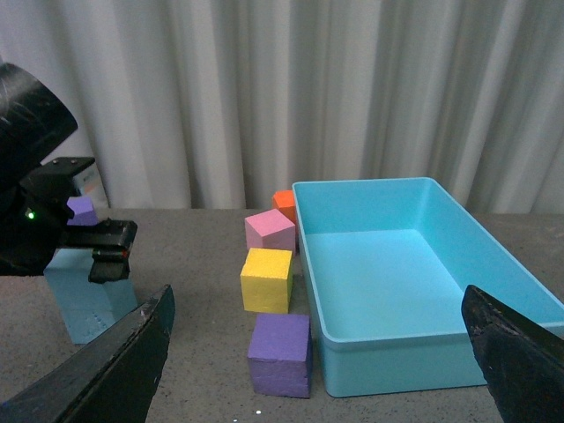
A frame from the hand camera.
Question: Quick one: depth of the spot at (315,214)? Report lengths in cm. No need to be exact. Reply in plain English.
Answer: Along the camera's viewing axis, the spot at (315,214) is 62 cm out.

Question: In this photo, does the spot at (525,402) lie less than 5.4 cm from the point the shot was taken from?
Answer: No.

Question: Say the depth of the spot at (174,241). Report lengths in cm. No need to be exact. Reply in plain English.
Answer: The spot at (174,241) sits 62 cm from the camera.

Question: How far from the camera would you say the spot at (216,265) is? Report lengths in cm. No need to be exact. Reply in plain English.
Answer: Relative to the camera, the spot at (216,265) sits at a depth of 56 cm.

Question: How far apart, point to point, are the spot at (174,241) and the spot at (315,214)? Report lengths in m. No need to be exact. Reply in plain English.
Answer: The spot at (174,241) and the spot at (315,214) sit about 0.25 m from each other.

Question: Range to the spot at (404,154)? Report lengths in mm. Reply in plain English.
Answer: Along the camera's viewing axis, the spot at (404,154) is 694 mm out.

